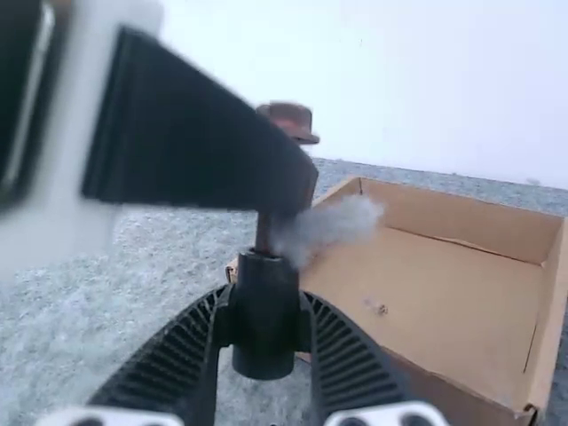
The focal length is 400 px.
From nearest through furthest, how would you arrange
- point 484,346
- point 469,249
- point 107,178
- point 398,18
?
point 107,178
point 484,346
point 469,249
point 398,18

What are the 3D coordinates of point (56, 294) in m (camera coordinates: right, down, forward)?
(-0.164, 0.056, 0.279)

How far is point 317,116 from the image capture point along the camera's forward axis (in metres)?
0.440

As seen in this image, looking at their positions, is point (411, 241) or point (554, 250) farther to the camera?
point (411, 241)

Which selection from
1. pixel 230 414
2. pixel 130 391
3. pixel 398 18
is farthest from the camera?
pixel 398 18

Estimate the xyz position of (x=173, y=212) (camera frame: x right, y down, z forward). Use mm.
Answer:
(-111, -1, 372)

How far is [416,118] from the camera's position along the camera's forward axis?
0.392 meters

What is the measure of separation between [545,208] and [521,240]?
8.5cm

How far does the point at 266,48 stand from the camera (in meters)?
0.429

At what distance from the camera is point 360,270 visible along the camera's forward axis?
276mm

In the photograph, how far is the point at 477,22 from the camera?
332mm

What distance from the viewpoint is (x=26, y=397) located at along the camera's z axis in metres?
0.207

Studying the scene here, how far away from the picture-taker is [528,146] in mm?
359

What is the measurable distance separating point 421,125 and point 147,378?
36.6 cm

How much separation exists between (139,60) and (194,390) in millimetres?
66

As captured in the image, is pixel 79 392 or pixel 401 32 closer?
pixel 79 392

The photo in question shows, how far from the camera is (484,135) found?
14.62 inches

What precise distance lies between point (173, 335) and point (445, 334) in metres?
0.172

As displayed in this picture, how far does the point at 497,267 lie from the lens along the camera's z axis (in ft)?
0.883

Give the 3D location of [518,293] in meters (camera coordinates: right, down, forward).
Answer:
(0.139, 0.049, 0.248)

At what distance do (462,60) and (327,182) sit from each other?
0.160 meters

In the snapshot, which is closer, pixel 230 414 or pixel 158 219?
pixel 230 414

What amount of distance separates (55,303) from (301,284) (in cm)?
16.6
